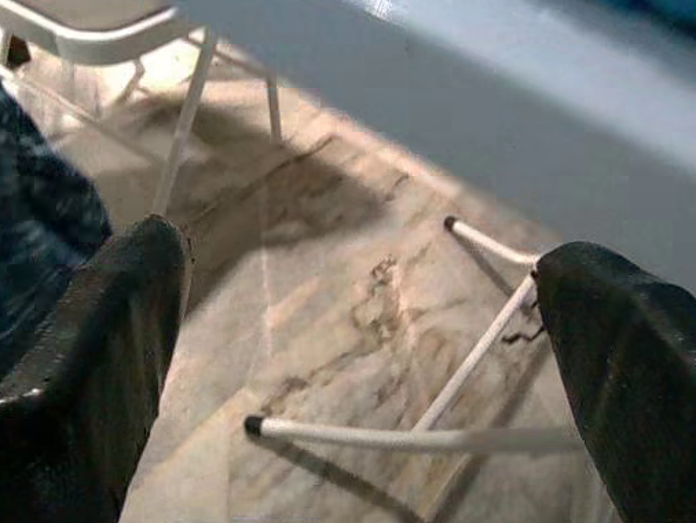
pixel (563, 138) observed depth: 5.3 in
distance camera to pixel (685, 346): 2.7 in
pixel (542, 520) camera distance: 32.3 in
